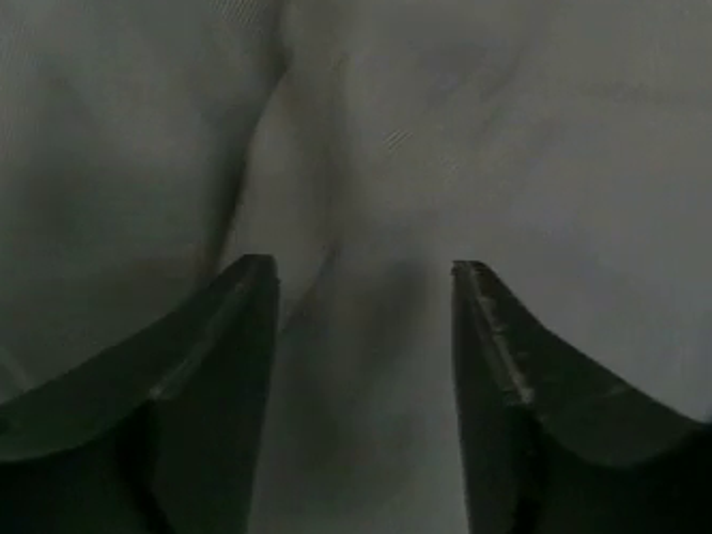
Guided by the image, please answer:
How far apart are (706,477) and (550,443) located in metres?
0.034

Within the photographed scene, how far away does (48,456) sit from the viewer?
63 mm

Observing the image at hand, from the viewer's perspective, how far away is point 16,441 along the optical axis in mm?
71

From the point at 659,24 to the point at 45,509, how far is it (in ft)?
0.656

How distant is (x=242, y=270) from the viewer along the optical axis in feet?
0.443

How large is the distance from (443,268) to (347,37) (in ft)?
0.190

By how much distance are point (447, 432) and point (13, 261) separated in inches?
4.03

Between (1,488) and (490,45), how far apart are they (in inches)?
6.76

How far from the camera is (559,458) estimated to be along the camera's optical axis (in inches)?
2.50

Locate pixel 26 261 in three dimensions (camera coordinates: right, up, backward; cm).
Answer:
(-7.0, 0.1, -18.2)

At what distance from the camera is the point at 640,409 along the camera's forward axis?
81 mm

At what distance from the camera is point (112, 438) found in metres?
0.073

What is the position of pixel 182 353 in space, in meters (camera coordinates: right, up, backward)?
(-0.020, -0.010, -0.099)

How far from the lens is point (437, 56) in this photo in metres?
0.195

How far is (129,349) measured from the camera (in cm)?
10.1

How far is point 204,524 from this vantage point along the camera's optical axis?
100 mm

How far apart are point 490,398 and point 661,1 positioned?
6.47 inches

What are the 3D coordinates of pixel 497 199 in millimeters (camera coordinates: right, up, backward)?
(34, 16, -202)
